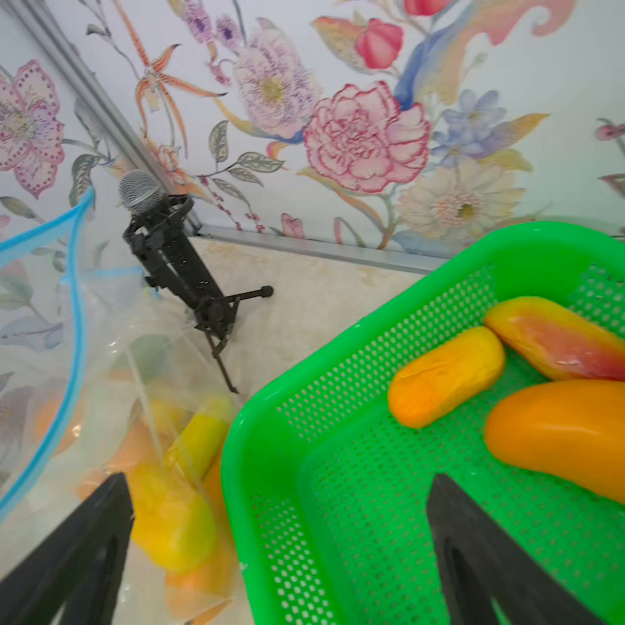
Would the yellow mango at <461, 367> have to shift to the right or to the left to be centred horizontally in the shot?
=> left
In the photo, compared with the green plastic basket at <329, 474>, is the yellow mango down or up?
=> up
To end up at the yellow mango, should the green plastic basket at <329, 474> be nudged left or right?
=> right
